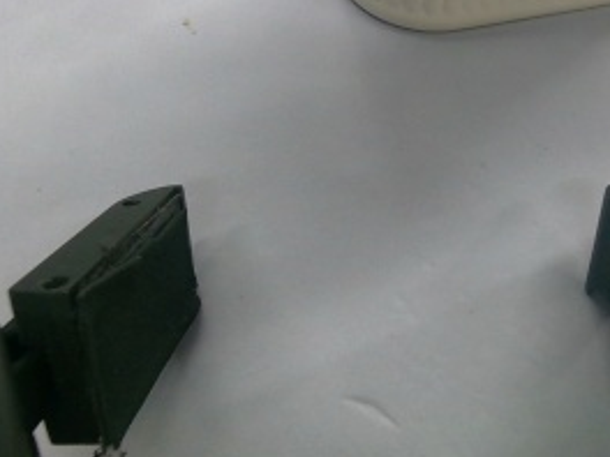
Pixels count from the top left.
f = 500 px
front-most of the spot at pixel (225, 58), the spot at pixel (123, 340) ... spot at pixel (123, 340)
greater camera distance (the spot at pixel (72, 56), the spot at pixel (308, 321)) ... spot at pixel (72, 56)
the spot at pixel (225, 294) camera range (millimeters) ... 105
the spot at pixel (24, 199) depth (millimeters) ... 119
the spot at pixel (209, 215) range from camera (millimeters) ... 113
